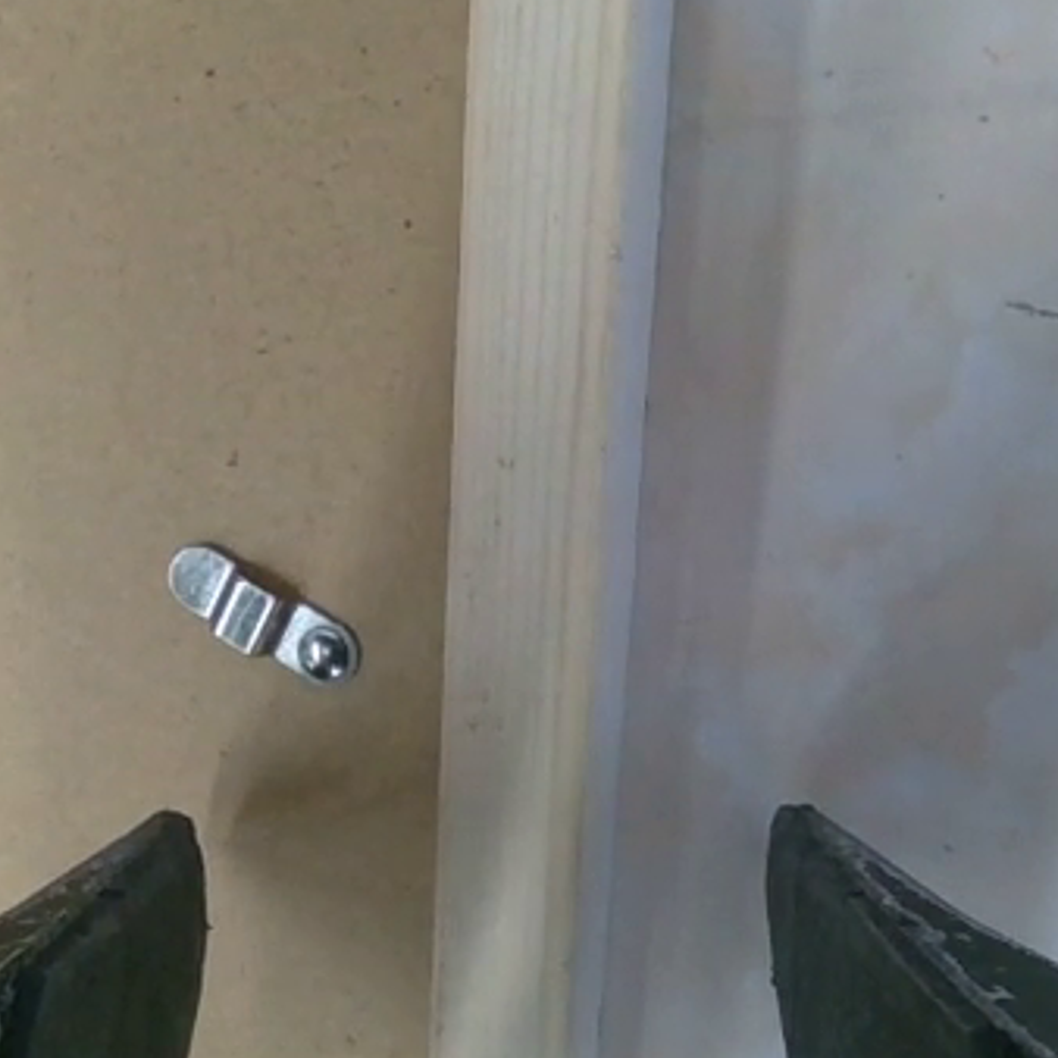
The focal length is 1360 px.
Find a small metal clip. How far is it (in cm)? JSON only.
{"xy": [273, 627], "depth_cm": 15.7}
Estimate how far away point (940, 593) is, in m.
0.140
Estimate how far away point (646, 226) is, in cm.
13.7
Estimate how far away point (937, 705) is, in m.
0.143
